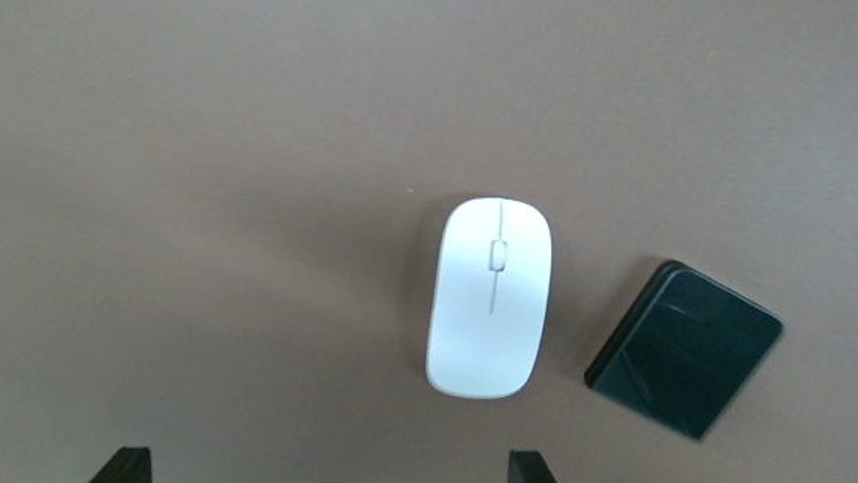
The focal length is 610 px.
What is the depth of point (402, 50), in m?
0.294
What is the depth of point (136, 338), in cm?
34.1
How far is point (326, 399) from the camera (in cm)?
34.8
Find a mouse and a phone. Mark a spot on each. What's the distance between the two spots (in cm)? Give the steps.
Mouse: pixel (489, 295), depth ≈ 29.9 cm
Phone: pixel (684, 348), depth ≈ 31.6 cm
Gap in the image plane ≈ 11.0 cm
Depth gap = 31.6 - 29.9 = 1.7 cm
Distance = √(gap in the image plane² + depth gap²) = √(11.0² + 1.7²) = 11.1 cm
